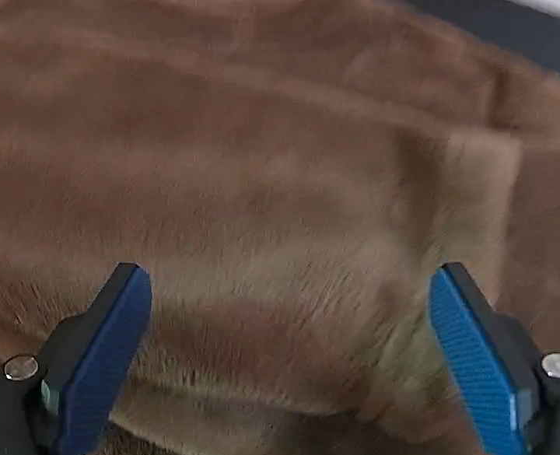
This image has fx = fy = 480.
How much farther into the scene does pixel (157, 232) lie than pixel (297, 341)?
0.021 metres.
How much farther into the scene does pixel (320, 12) lie than pixel (156, 338)?
0.121 metres.
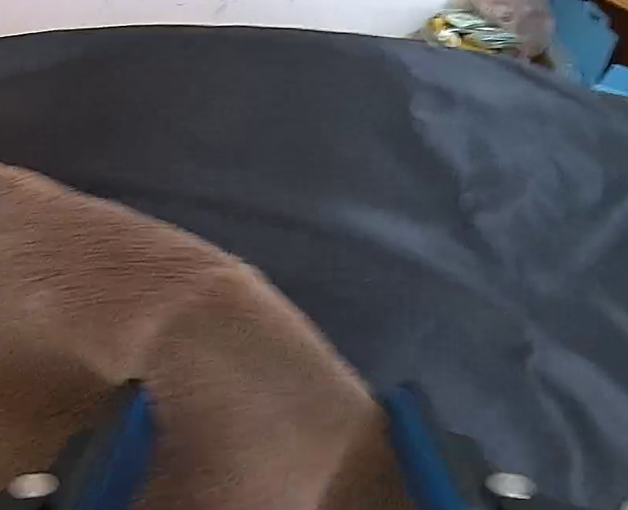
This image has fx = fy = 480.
How much farther into the scene does pixel (419, 13) lie than pixel (351, 129)?
1.056 metres.
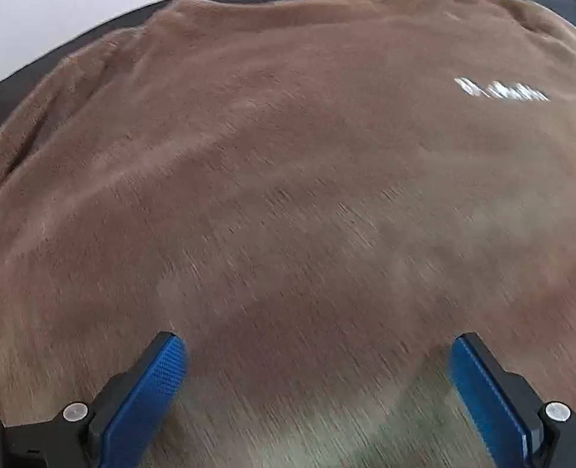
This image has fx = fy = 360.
How much farther into the scene does pixel (518, 152) lie than pixel (372, 378)?
0.053 metres.
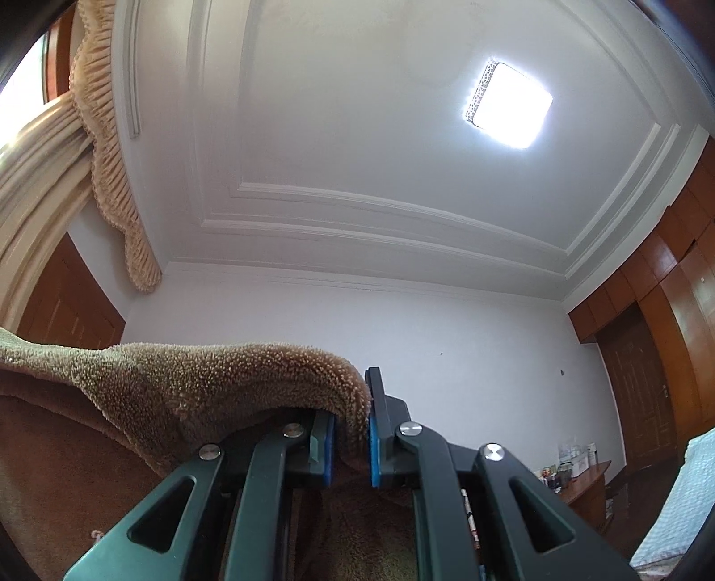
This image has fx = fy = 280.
How much farther into the scene does pixel (237, 131) lie than pixel (494, 483)?
1.314 metres.
